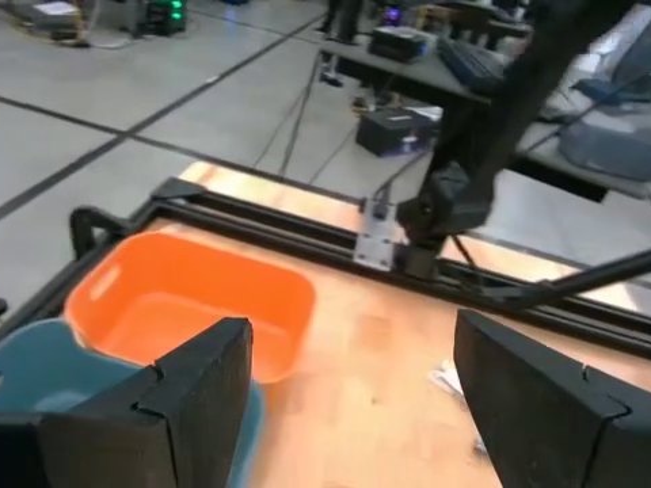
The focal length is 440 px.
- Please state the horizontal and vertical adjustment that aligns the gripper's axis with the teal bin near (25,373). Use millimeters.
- 234 millimeters to the left, then 152 millimeters down
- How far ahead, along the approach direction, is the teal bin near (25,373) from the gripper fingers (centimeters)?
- 18.9 centimeters
